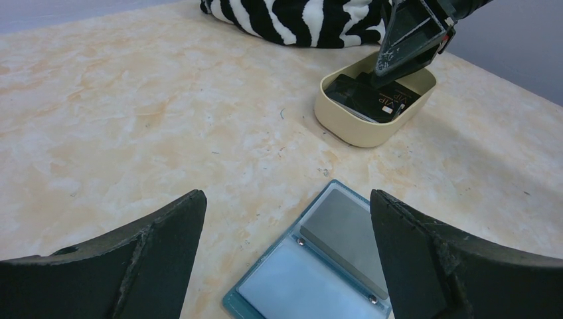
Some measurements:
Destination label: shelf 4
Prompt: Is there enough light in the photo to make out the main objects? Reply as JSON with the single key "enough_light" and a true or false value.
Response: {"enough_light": true}

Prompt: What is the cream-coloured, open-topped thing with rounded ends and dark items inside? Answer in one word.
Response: Container

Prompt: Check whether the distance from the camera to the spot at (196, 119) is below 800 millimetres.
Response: Yep.

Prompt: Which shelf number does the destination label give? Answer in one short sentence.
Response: The label gives shelf 4.

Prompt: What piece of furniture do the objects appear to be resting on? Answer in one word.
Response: Table

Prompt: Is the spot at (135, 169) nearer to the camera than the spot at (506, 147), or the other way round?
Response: The spot at (135, 169).

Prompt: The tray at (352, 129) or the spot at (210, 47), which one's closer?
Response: The tray at (352, 129).

